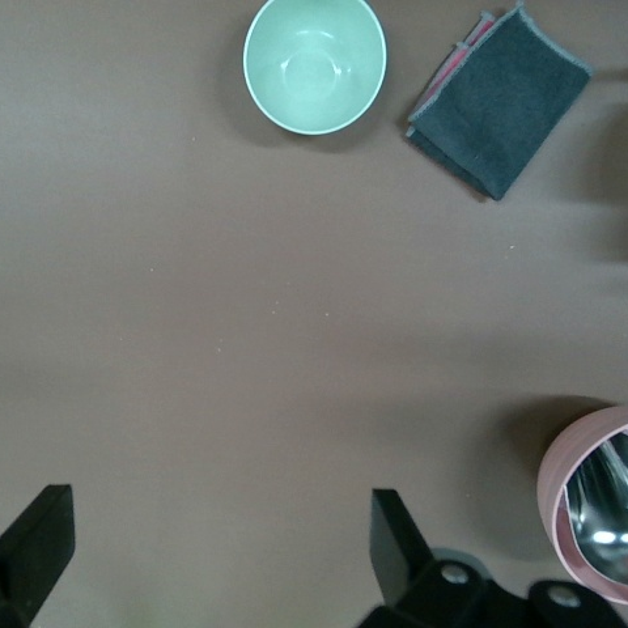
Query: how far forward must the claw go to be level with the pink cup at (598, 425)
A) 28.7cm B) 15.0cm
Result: A) 28.7cm
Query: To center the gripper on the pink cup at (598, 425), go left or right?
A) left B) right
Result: B) right
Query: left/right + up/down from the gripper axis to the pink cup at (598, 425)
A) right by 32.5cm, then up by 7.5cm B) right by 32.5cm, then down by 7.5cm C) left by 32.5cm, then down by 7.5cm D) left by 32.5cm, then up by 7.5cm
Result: B) right by 32.5cm, then down by 7.5cm
